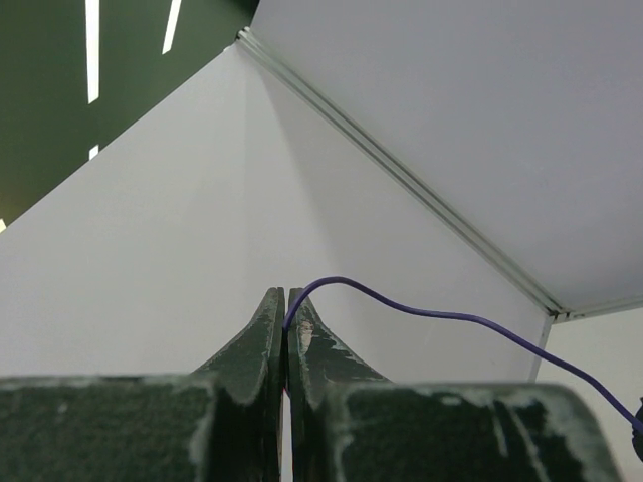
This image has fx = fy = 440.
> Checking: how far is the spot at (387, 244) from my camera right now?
From the viewpoint of this photo, the spot at (387, 244) is 0.915 m away.
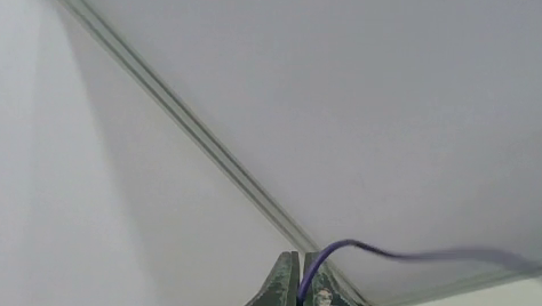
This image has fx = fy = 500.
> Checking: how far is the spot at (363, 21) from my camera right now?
From the viewpoint of this photo, the spot at (363, 21) is 0.776 m away.
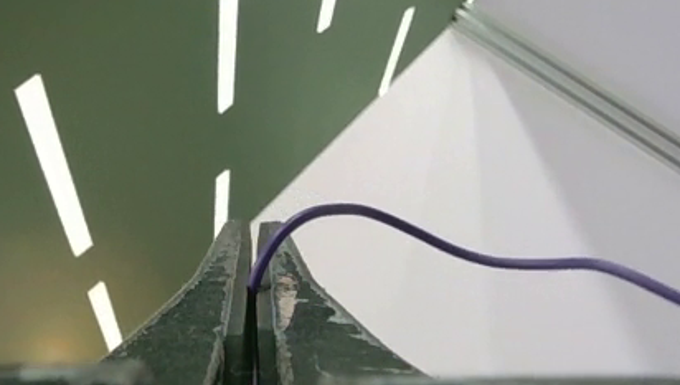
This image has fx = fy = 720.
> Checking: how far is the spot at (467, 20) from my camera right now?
From the viewpoint of this photo, the spot at (467, 20) is 1.022 m away.
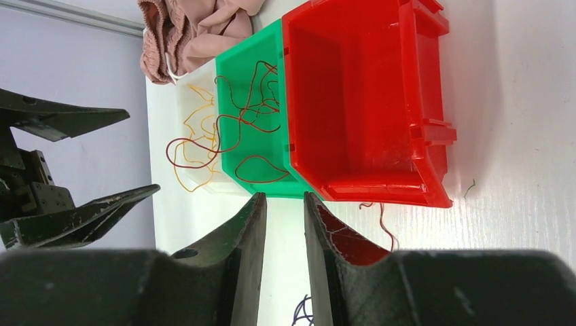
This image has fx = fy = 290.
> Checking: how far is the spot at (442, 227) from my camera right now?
From the viewpoint of this photo, the spot at (442, 227) is 0.253 m away.
